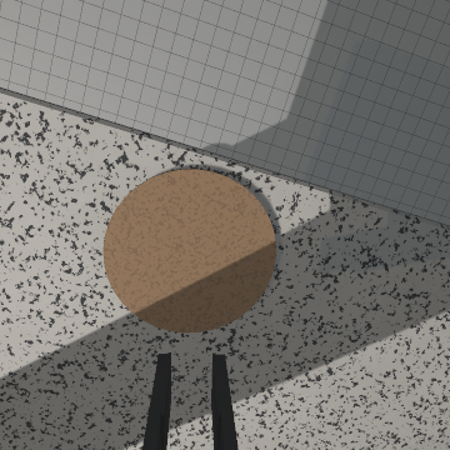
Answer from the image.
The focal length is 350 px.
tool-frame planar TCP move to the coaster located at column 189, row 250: left: 0.1in, up: 0.8in
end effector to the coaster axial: 3.0in
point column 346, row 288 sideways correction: right: 3.5in
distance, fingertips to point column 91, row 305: 3.9in
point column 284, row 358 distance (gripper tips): 4.5in
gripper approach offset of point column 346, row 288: 3.4in
